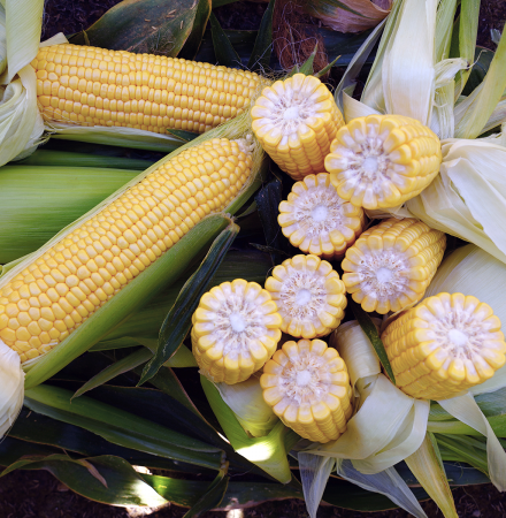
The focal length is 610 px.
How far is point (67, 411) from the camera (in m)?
0.39
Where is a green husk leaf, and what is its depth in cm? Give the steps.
Pixel: (120, 426)
Opposite edges: (25, 394), (219, 461)
Apparent size = sqrt((219 - 25)^2 + (461 - 394)^2) = 205 px
Physical size ≈ 12.9 cm
Depth = focal length * physical size / apparent size = 610 * 12.9 / 205 = 38.4 cm
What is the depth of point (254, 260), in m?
0.39
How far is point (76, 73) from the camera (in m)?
0.37
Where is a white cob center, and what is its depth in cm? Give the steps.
Pixel: (319, 211)
Opposite edges: (304, 233), (335, 189)
Apparent size = sqrt((335 - 304)^2 + (233 - 189)^2) = 54 px
Physical size ≈ 2.9 cm
Depth = focal length * physical size / apparent size = 610 * 2.9 / 54 = 32.8 cm
